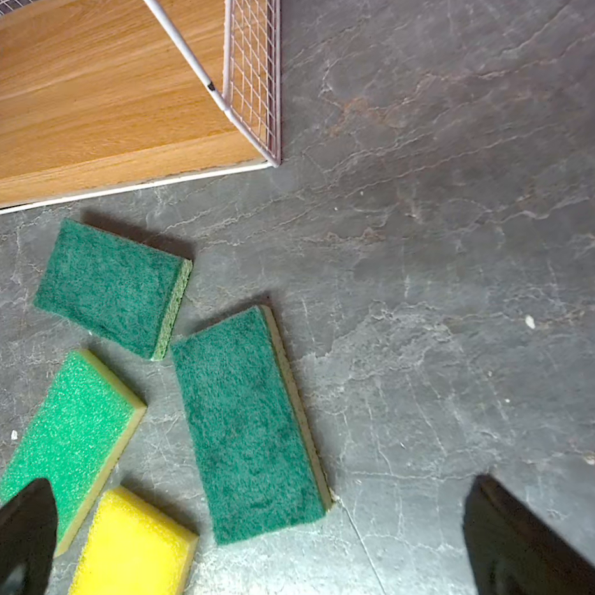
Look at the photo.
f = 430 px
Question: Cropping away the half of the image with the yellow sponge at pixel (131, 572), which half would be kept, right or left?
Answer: right

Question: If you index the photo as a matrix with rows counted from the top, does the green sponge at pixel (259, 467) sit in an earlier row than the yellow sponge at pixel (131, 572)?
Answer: yes

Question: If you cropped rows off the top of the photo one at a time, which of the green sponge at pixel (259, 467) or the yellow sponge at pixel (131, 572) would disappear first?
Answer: the green sponge

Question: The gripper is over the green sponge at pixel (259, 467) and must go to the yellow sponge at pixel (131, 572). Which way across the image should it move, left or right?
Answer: left

